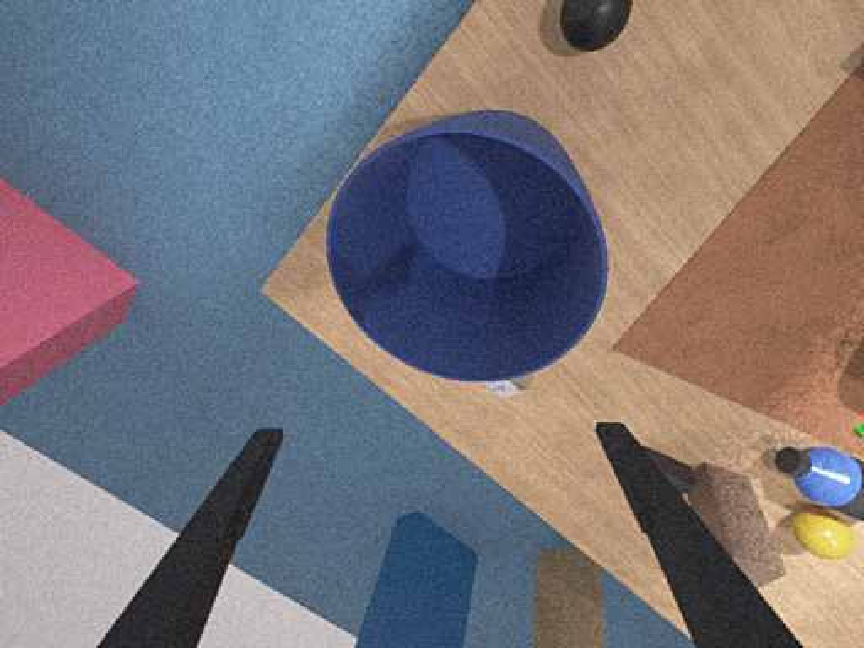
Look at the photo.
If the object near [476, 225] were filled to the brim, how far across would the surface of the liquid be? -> 0.19 metres
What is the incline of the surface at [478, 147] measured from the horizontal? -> 0°
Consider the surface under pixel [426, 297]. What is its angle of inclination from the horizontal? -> 84°
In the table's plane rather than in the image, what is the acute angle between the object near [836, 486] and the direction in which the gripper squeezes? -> 19°
